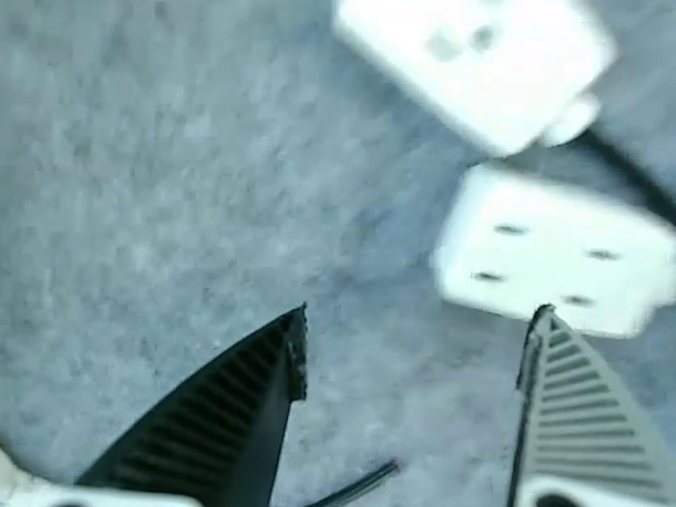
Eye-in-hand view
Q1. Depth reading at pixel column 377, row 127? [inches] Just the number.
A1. 5.4

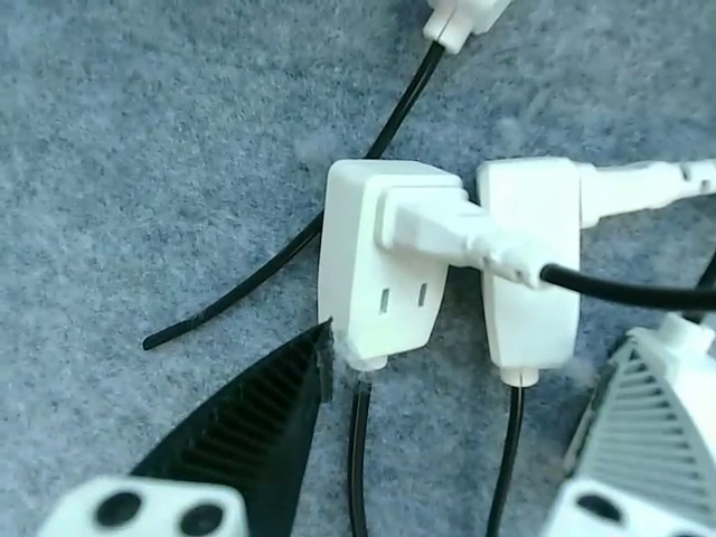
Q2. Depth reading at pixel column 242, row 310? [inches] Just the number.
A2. 6.4

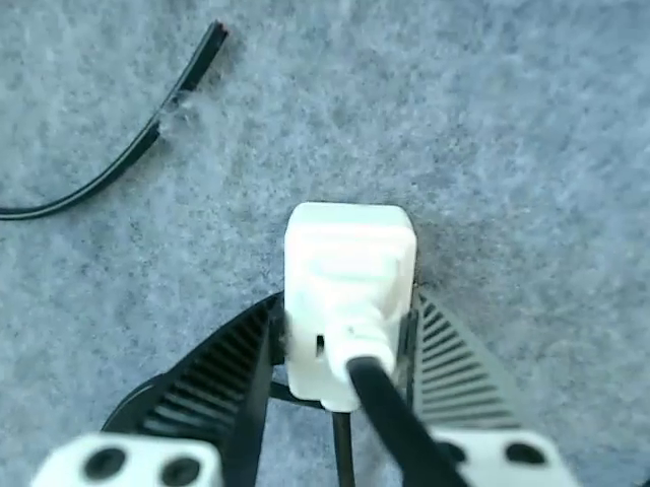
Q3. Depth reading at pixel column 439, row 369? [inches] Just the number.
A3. 3.7

